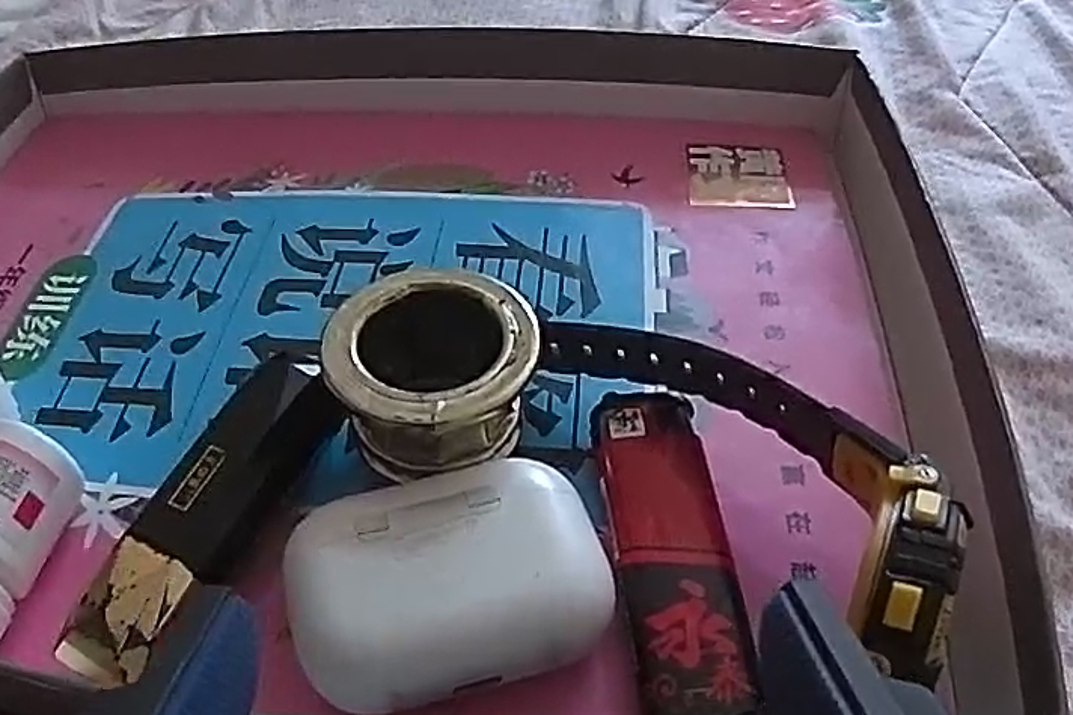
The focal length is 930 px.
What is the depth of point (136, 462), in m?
0.206
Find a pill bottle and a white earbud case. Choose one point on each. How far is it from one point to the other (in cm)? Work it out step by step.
Pill bottle: at (9, 503), depth ≈ 17.1 cm
White earbud case: at (469, 578), depth ≈ 16.1 cm
Gap across the image ≈ 9.7 cm
Depth gap = 17.1 − 16.1 = 1.0 cm
Distance = √(gap across the image² + depth gap²) = √(9.7² + 1.0²) = 9.8 cm
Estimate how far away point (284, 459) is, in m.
0.186
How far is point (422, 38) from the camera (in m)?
0.296
